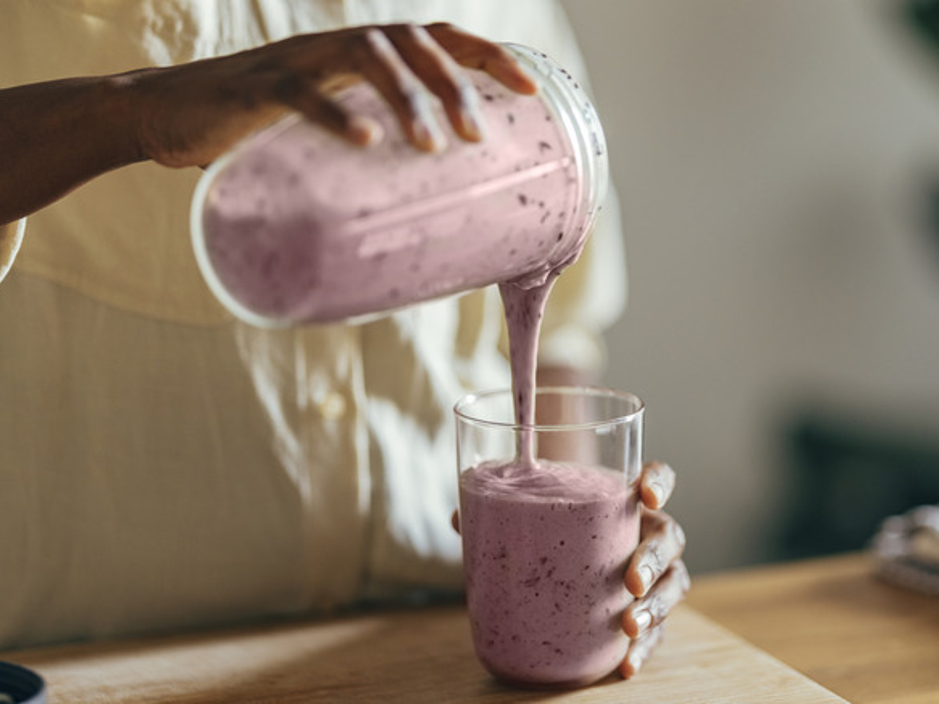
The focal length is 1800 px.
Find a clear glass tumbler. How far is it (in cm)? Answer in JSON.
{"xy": [549, 532], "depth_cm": 78.4}
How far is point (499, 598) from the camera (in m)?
0.80
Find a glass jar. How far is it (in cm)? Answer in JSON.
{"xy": [401, 206], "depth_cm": 65.2}
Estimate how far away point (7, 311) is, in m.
0.86
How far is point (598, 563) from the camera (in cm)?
79.5
